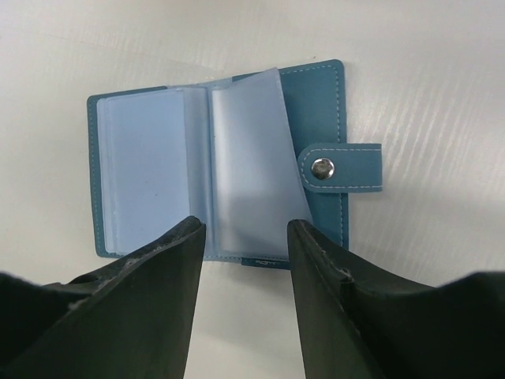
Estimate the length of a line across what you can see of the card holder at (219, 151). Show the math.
Physical size ≈ 17.0 cm
Edge pixels: (91, 194), (381, 153)
Size in pixels = √((381 - 91)² + (194 - 153)²) = 293 px
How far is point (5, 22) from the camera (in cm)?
20.0
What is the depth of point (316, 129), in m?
0.16
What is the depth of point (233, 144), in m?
0.16
